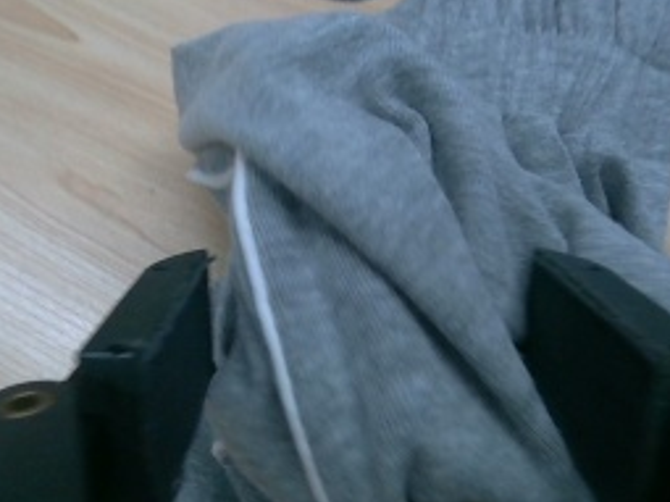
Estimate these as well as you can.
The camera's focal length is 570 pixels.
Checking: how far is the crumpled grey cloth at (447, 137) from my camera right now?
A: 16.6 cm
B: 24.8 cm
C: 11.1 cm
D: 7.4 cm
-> C
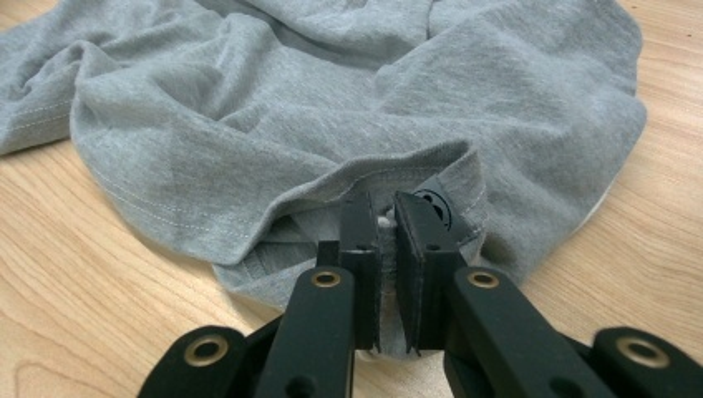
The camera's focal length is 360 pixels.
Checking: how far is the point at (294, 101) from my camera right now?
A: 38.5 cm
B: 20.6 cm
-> B
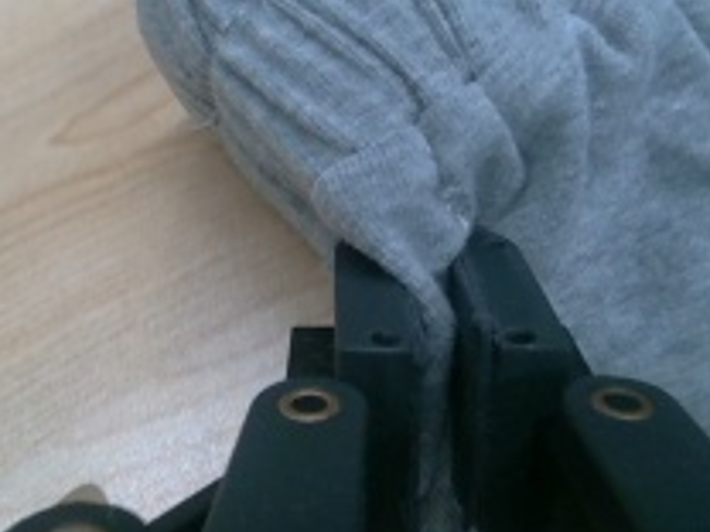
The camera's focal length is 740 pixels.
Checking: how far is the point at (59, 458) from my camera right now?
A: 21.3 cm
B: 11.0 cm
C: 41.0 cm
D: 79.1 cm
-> B
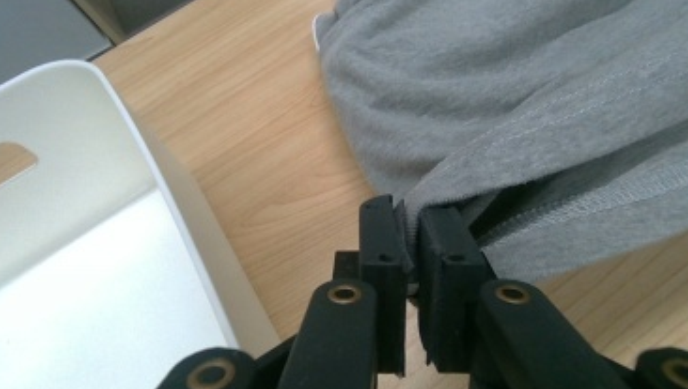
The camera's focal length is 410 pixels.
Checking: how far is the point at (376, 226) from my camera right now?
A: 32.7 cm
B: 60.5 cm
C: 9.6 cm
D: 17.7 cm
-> C
